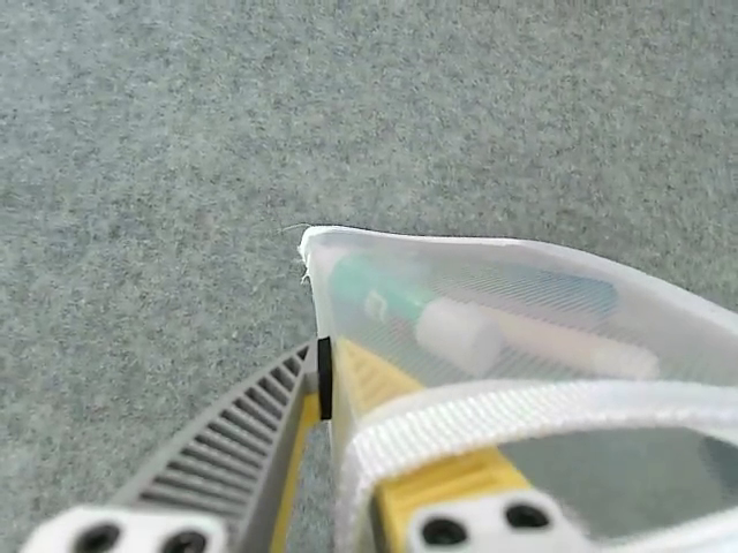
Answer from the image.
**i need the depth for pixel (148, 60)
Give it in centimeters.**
Roughly 29.6 cm.

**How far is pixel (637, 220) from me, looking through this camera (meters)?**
Roughly 0.352 m.

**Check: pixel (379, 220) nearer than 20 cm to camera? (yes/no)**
No.

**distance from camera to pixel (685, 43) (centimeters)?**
Roughly 40.0 cm.

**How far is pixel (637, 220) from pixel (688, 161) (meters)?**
Roughly 0.070 m.

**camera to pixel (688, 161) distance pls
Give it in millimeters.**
Roughly 374 mm.

